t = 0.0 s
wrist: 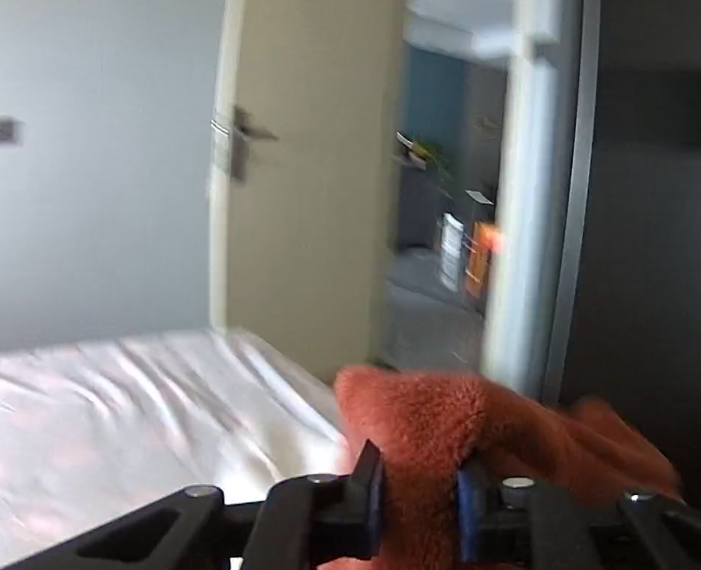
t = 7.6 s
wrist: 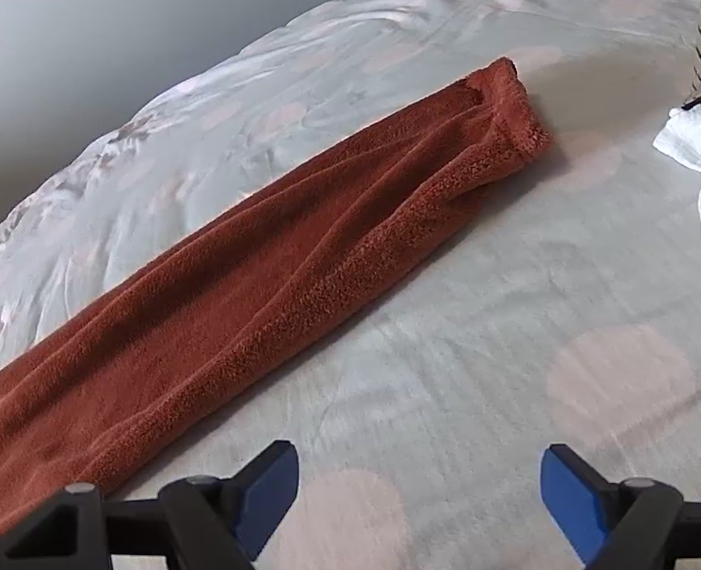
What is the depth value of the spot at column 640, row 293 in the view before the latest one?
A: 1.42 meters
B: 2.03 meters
A
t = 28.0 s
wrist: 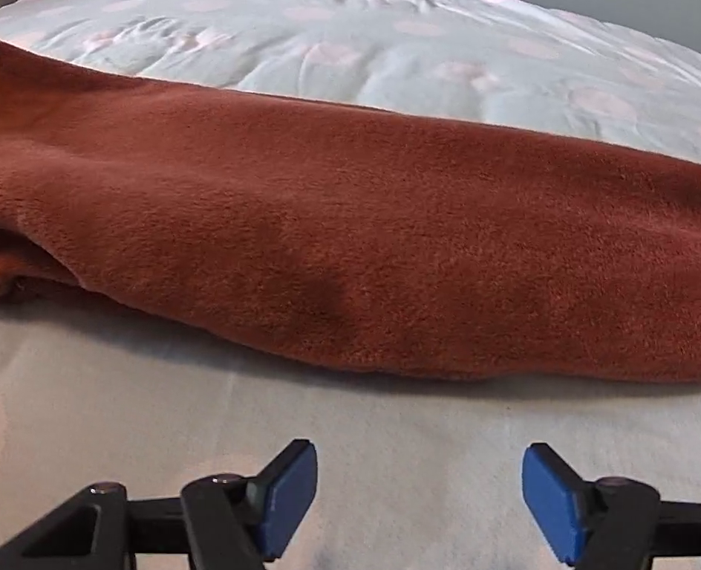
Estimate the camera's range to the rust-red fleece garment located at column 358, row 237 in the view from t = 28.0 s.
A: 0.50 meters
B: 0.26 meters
B
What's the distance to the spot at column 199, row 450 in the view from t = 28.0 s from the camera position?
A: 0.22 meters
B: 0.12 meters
A
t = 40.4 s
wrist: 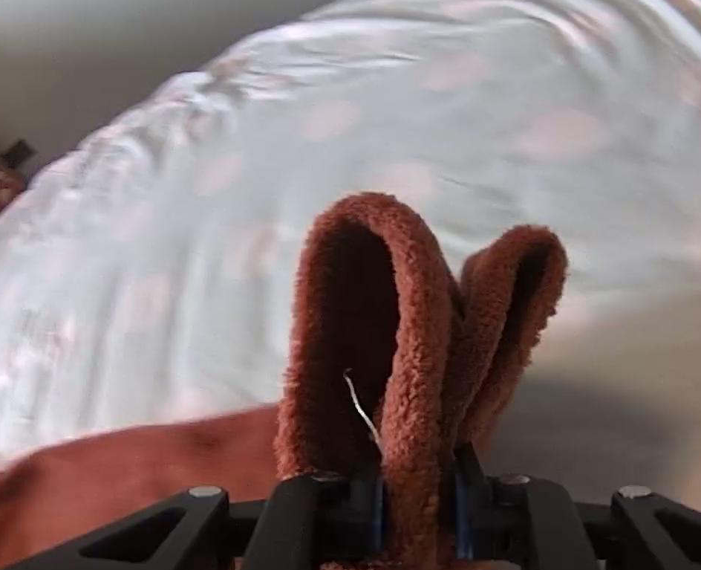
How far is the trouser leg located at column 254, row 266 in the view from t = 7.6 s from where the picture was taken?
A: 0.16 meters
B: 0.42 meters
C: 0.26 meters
B
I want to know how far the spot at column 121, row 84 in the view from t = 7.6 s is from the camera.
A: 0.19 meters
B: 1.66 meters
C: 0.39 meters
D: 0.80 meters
B
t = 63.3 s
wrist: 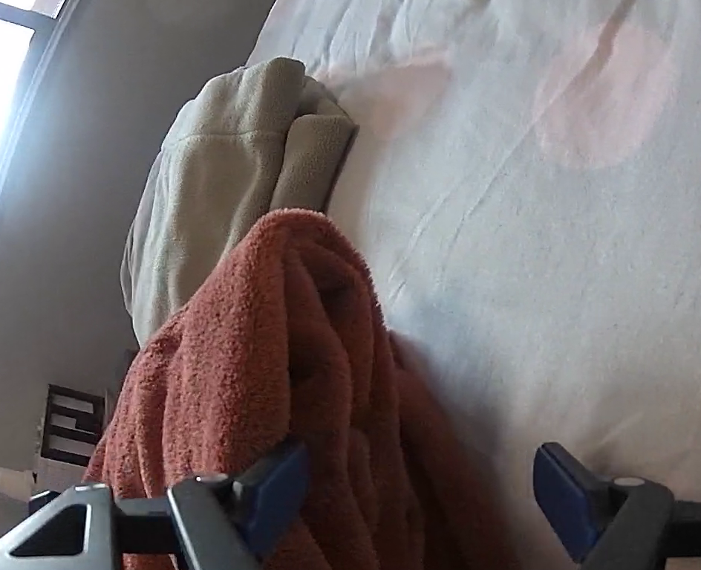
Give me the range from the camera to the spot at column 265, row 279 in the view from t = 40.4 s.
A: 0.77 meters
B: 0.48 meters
B
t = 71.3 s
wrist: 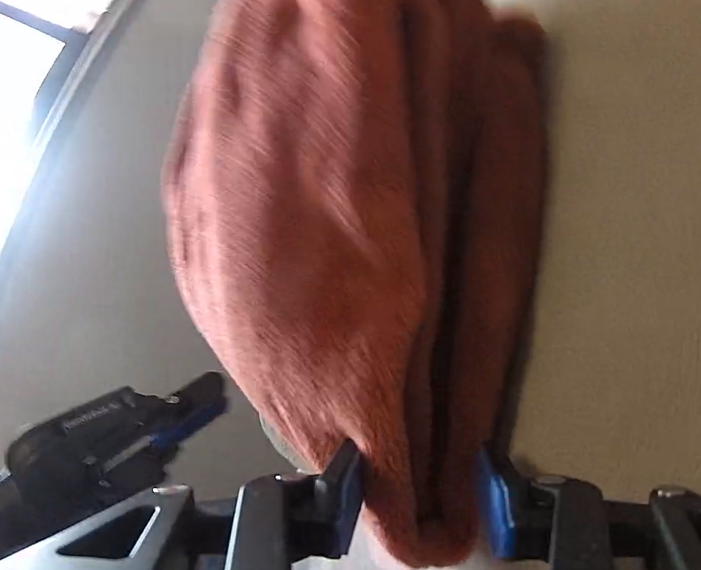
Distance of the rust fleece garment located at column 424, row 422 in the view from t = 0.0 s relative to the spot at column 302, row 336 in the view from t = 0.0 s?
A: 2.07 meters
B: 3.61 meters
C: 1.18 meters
A
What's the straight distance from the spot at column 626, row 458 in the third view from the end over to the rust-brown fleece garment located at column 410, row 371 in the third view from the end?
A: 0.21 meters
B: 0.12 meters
A
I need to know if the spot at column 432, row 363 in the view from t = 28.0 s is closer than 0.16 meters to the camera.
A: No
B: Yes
A
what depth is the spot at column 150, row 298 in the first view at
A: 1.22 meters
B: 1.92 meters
B
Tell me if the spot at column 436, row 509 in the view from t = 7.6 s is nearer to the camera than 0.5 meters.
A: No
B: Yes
B
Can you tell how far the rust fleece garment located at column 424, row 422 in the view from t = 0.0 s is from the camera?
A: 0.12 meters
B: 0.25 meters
A
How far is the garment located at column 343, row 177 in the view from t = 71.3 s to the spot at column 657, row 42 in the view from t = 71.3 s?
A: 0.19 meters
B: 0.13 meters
B
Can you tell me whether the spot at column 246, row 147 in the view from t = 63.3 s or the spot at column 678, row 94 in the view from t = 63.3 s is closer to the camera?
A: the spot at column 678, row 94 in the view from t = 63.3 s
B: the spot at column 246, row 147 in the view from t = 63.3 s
A
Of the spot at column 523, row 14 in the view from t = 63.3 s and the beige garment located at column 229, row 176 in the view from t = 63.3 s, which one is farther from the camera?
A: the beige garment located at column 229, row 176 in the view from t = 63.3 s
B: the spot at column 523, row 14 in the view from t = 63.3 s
A
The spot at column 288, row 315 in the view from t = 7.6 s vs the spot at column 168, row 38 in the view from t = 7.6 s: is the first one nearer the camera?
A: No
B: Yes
B
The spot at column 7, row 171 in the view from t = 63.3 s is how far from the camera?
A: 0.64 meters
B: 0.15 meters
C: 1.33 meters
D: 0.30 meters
C
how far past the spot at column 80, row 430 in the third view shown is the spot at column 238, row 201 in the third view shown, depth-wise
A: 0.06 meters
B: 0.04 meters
B
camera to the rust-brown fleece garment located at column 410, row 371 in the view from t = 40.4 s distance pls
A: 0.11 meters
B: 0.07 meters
A
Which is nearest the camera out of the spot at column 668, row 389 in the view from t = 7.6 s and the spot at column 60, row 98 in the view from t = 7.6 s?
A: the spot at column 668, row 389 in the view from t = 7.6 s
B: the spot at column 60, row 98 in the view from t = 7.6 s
A
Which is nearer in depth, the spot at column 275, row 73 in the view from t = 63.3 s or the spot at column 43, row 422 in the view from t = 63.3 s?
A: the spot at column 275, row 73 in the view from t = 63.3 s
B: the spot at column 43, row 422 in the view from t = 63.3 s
A
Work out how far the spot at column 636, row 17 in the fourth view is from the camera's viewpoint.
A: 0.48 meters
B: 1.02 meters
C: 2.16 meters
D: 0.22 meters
A
